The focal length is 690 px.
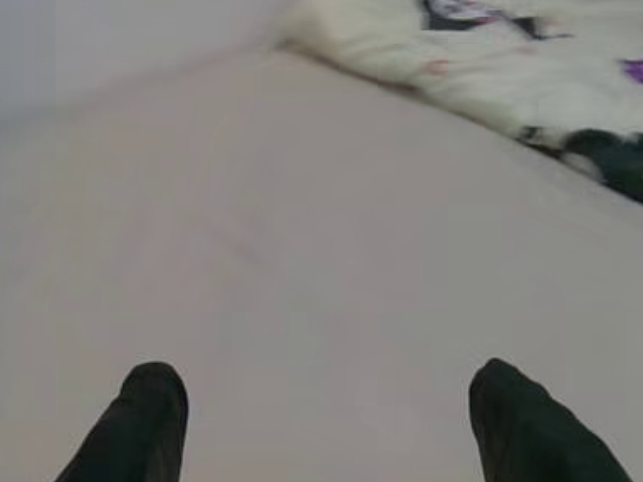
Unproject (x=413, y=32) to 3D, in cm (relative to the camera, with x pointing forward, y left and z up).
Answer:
(92.9, -11.9, 27.2)

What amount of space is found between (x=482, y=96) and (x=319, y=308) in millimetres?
398

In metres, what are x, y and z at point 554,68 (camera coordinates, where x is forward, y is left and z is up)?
(0.873, -0.283, 0.210)

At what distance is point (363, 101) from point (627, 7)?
52.9 centimetres

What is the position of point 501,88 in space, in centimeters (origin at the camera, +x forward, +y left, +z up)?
(84.3, -21.1, 18.0)

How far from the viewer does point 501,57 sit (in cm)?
88.4

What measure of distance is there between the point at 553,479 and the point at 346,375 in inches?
17.68

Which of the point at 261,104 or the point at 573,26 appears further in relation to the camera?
the point at 573,26

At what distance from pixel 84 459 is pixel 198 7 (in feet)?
2.874

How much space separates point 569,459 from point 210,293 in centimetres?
51.6

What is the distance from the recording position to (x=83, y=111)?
0.811 metres

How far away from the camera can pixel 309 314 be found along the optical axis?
57.0 cm

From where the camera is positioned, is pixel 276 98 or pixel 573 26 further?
pixel 573 26

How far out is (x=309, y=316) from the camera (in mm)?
568

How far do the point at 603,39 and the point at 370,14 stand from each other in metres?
0.328

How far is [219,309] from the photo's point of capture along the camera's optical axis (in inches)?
22.21

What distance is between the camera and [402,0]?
98.8cm

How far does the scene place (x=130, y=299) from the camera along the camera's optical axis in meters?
0.563

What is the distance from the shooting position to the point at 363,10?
3.118ft

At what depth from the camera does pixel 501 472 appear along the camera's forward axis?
0.307 ft
